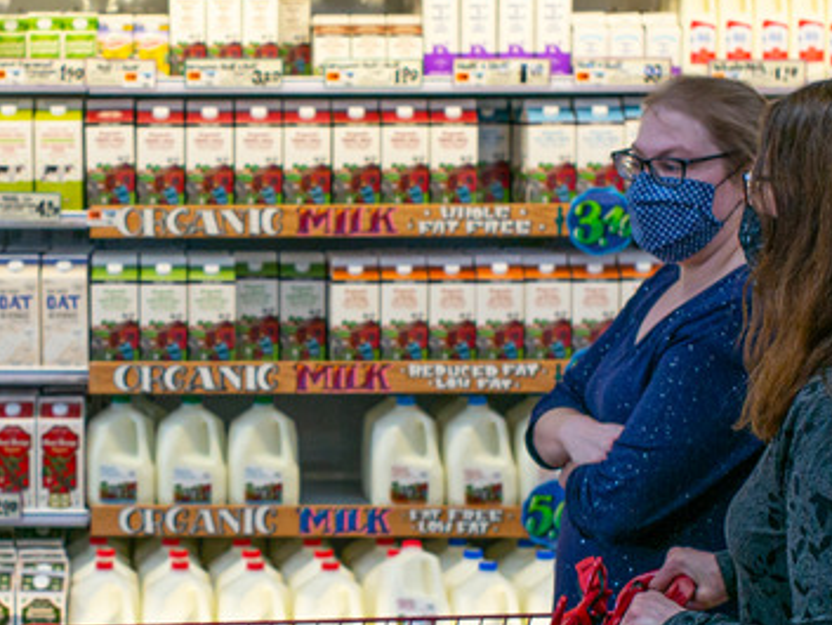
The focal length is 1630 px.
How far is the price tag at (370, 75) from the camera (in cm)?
384.8
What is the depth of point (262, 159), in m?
3.912
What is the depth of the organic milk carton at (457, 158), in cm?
393.0
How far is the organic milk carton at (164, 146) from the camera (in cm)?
391.0
